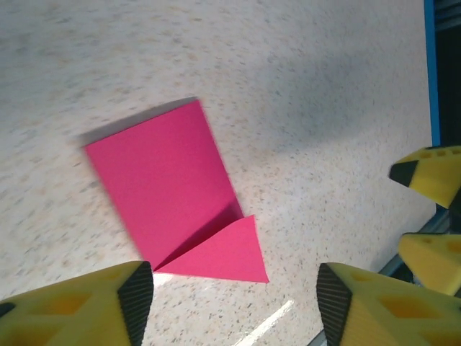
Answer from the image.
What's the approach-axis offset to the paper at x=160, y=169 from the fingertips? 11.9 centimetres
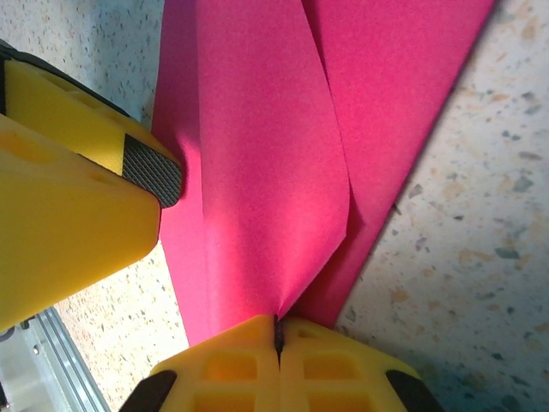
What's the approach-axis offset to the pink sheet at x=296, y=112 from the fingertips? 0.9 centimetres
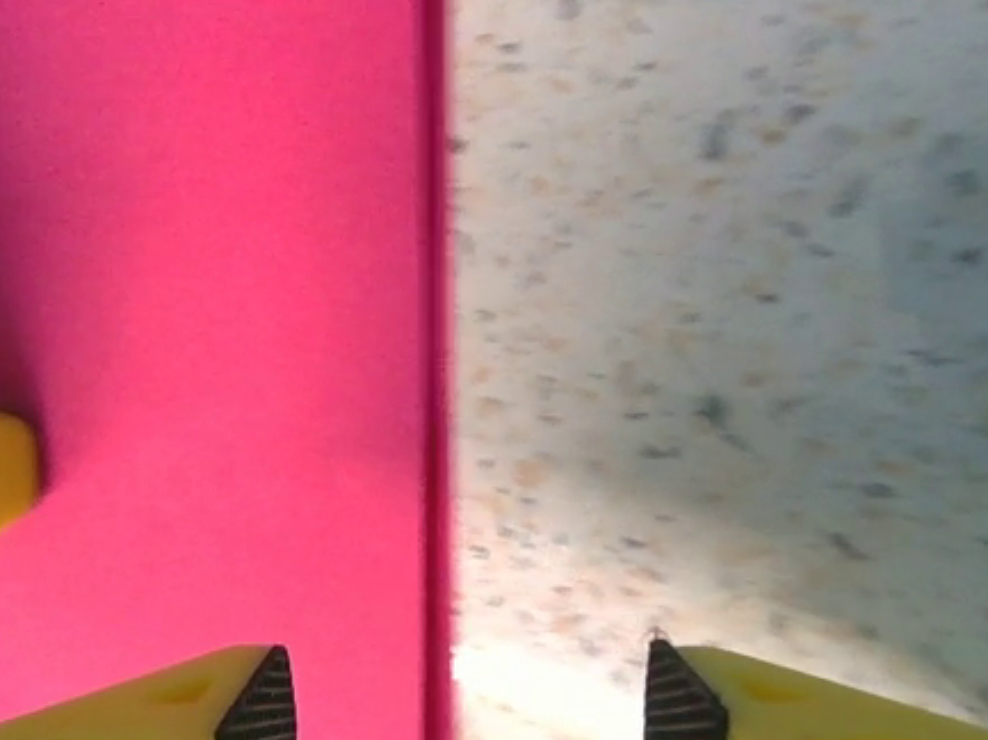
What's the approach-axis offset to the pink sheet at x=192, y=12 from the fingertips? 6.7 centimetres
